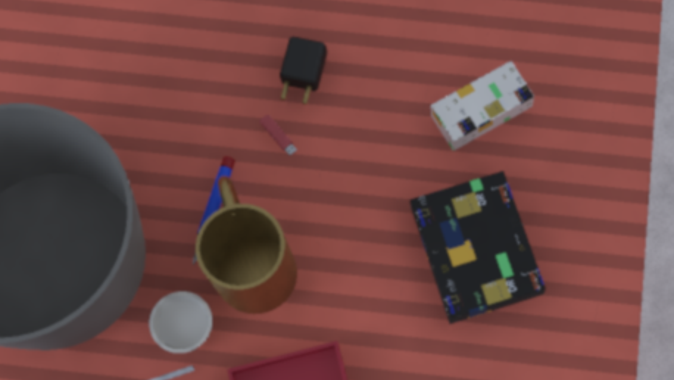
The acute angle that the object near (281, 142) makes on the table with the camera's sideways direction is 51°.
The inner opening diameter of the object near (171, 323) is 1.8 inches.
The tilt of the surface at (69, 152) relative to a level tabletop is 81°.
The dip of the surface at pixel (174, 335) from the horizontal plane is 0°.
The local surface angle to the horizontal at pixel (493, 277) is 0°.
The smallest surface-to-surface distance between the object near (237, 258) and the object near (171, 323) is 0.5 inches.
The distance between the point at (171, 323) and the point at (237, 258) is 2.9 inches.
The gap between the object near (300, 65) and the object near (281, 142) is 0.7 inches.
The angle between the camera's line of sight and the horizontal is 71°.
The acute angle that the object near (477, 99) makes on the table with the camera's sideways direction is 29°.
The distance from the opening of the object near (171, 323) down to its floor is 0.4 inches.
